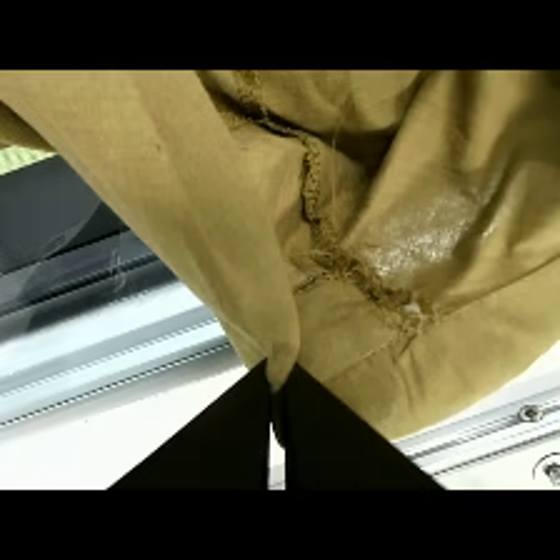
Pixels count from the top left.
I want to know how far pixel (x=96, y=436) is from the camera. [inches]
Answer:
Close to 10.0 inches.
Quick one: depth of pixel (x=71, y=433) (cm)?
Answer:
That's 25.1 centimetres.
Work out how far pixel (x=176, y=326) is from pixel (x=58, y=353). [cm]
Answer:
approx 4.7 centimetres
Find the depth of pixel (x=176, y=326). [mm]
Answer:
Depth: 232 millimetres.
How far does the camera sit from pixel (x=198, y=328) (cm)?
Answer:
Close to 23.3 centimetres.
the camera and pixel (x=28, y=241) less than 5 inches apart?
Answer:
nope
